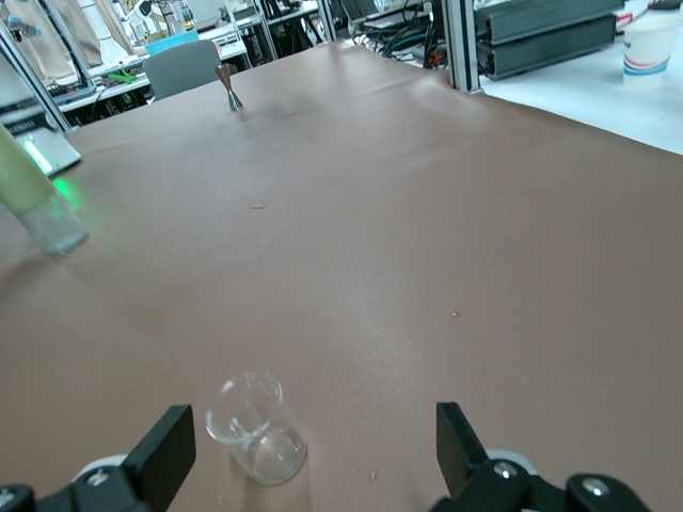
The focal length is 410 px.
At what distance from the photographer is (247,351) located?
0.381 meters

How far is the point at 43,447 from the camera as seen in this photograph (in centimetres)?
35.1

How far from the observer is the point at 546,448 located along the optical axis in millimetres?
248

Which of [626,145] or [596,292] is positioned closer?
[596,292]

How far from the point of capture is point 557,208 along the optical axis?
0.431 m

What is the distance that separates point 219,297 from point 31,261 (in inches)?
17.30

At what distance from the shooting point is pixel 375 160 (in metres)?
0.649

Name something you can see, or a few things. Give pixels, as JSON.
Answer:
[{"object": "beaker", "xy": [257, 430]}]

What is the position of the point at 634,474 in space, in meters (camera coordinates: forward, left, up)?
(0.226, -0.160, -0.119)

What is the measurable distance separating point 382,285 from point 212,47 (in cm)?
253.0

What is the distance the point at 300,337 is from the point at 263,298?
8.3 cm

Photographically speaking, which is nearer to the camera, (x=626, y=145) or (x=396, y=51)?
(x=626, y=145)

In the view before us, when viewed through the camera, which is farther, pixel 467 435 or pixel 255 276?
pixel 255 276

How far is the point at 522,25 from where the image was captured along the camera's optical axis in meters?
0.789

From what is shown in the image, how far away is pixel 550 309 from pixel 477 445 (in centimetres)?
24.8

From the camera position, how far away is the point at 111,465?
11.0cm

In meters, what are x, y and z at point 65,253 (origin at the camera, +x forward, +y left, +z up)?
(0.670, 0.456, 0.007)

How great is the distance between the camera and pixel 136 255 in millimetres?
596
